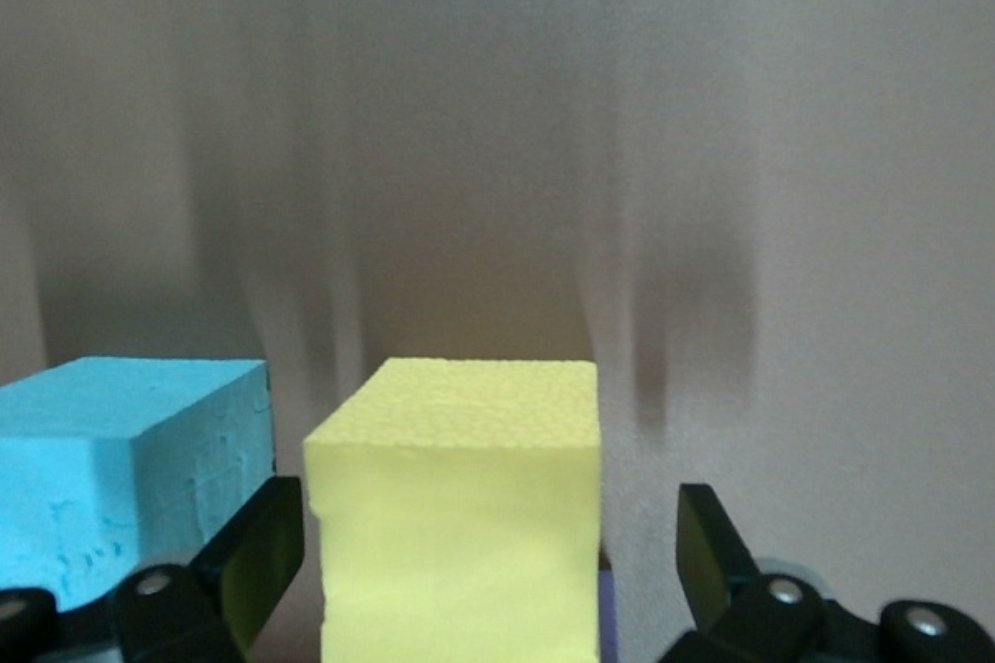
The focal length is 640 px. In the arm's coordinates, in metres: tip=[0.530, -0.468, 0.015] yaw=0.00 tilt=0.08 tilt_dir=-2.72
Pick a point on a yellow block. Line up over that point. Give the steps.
Yellow block: at (451, 515)
Where the gripper would land: (491, 516)
Offset right in the picture ≈ -0.002 m
Offset up in the picture ≈ 0.022 m
Picture right, in the arm's axes = (cos(yaw), sin(yaw)) = (cos(0.00), sin(0.00)) = (1.000, 0.000)
Picture up, in the arm's axes = (-sin(yaw), cos(yaw)) = (0.000, 1.000)
Move = offset right × picture right + offset up × picture up = -0.002 × (1.000, 0.000) + 0.022 × (0.000, 1.000) = (-0.002, 0.022) m
New position = tip + move = (0.530, -0.468) + (-0.002, 0.022) = (0.528, -0.446) m
Length of the move = √((-0.002)² + 0.022²) = 0.022 m
Lined up before moving (within 0.02 m)? 0.022 ≥ 0.02, so no
